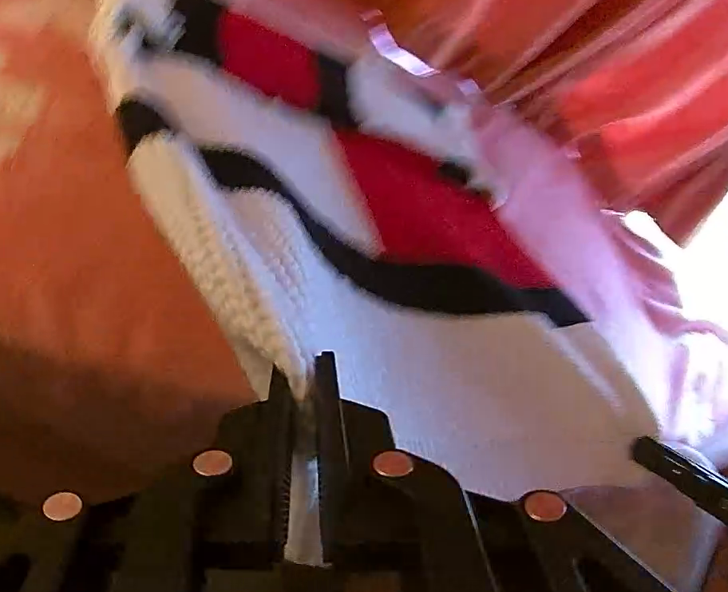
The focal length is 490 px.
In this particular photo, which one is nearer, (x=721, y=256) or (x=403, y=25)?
(x=403, y=25)

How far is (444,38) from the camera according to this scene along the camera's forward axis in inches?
25.45

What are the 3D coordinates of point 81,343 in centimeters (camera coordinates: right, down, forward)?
(-14.0, 2.7, 21.6)

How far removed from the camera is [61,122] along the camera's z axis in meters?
0.26

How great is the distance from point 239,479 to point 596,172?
1.10m

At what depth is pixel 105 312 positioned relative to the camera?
0.23 metres

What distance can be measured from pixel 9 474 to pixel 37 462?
0.054 feet

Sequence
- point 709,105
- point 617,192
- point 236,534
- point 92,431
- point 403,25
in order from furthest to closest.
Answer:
point 617,192, point 709,105, point 403,25, point 92,431, point 236,534

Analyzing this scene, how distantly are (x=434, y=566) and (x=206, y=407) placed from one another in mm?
204

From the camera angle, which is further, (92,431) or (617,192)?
(617,192)

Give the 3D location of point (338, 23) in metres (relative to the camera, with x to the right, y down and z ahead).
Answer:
(-0.029, -0.380, 0.614)

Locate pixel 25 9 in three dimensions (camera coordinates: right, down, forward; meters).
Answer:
(-0.272, -0.228, 0.277)

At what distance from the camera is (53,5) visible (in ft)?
0.98

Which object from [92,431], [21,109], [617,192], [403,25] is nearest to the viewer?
[92,431]

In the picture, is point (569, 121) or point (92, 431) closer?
point (92, 431)

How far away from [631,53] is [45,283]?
3.002ft

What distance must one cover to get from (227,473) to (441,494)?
0.04 m

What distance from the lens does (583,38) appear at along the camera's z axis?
66.7cm

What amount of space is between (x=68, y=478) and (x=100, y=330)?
7.9 centimetres

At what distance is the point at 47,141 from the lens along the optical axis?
25.3cm

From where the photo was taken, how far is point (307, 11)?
0.57 meters

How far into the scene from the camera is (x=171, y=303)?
0.852ft

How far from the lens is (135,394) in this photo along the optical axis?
0.22m
